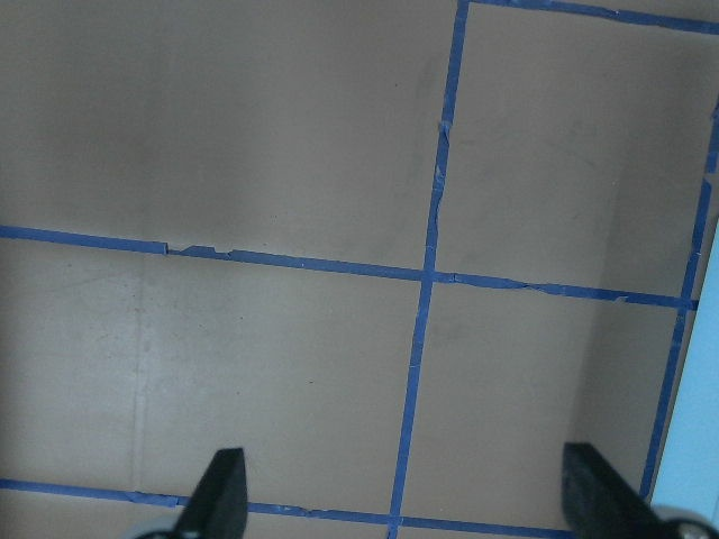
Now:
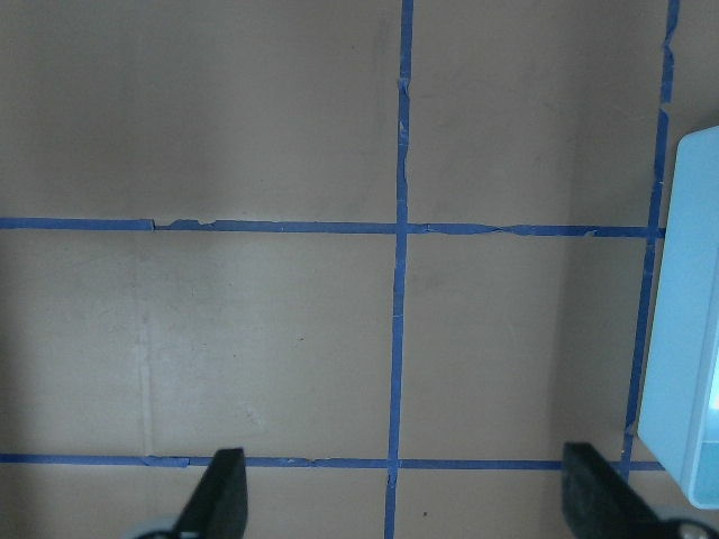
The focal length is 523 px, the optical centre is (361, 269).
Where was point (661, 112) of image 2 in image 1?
[704, 182]
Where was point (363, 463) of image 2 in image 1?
[362, 517]
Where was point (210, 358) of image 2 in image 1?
[212, 394]
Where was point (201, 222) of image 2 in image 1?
[218, 251]
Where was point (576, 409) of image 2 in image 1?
hidden
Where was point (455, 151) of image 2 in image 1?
[491, 201]
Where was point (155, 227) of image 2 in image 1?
[168, 251]
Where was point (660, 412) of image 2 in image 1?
[678, 492]
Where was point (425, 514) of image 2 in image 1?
out of view
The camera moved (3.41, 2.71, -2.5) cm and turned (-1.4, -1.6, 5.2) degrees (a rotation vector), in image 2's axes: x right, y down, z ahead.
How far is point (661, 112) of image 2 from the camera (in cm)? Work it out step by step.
Match in image 1: (704, 182)
Lens distortion: small
Without the rotation = (704, 182) rotated by (1.4, 1.6, -5.2) degrees = (717, 135)
Shift in x = 717 − 661 = 56 px
Pixels from centre = 717 − 361 = 356 px
Depth = (focal length × move right − pixels from centre × move ahead) ÷ shift = (523 × 3.41 − 356 × (-2.5)) ÷ 56 = (1783.43 − (-890)) ÷ 56 = 2673.43 ÷ 56 = 47.7 cm
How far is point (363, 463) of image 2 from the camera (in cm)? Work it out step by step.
Match in image 1: (362, 517)
Lens distortion: small
Without the rotation = (362, 517) rotated by (1.4, 1.6, -5.2) degrees = (398, 500)
Shift in y = 500 − 463 = 37 px
Pixels from centre = 500 − 269 = 231 px
Depth = (focal length × move down − pixels from centre × move ahead) ÷ shift = (523 × 2.71 − 231 × (-2.5)) ÷ 37 = (1417.33 − (-577.5)) ÷ 37 = 1994.83 ÷ 37 = 53.9 cm
